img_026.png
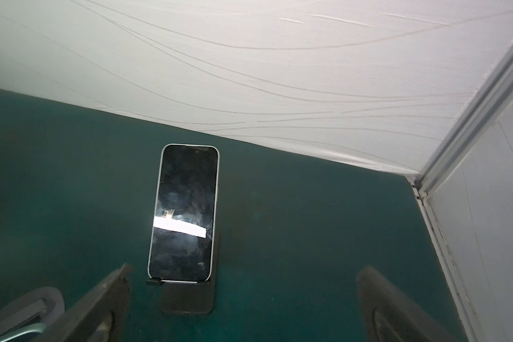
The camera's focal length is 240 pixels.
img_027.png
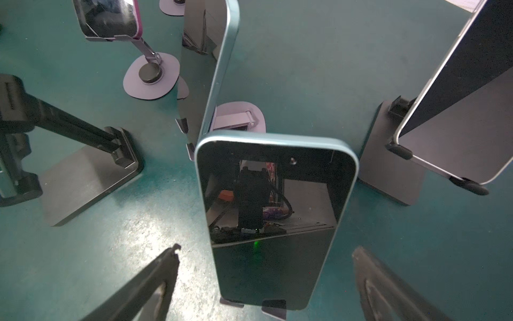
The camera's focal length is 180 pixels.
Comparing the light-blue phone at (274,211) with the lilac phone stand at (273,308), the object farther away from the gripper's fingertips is the lilac phone stand.
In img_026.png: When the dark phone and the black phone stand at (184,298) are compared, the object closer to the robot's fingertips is the dark phone.
